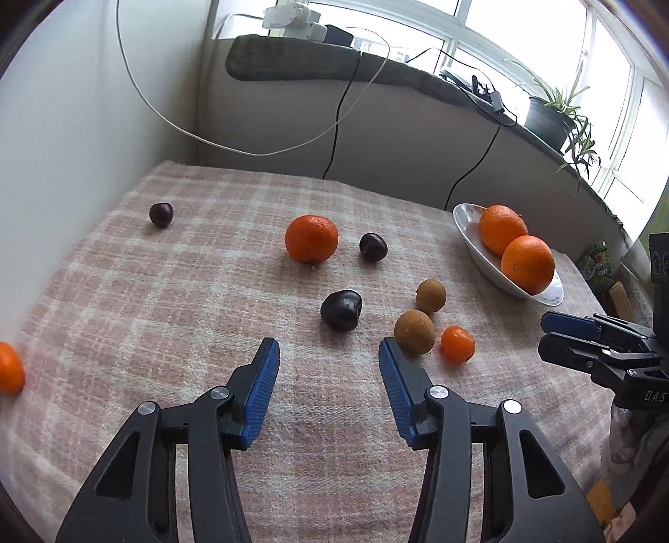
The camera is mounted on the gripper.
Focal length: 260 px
Prompt: Panning which way, left or right, would carry the large orange at (528,262) out of view before it ever reaches the centre?
(A) right
(B) left
Response: B

Prompt: Suppose the small orange at (456,346) was accidentally set down in the dark fruit at (340,310)'s spot. To return it, should it go left or right in this view?
(A) right
(B) left
Response: A

Prompt: Which side should I shove the small orange at (456,346) from, left or right, so it slides out of the frame across the closer side edge?
(A) right
(B) left
Response: B

Prompt: Scanning the image right to left, which of the dark fruit at (340,310) or the large orange at (528,262) would the arm reach last?
(A) the large orange
(B) the dark fruit
Response: B

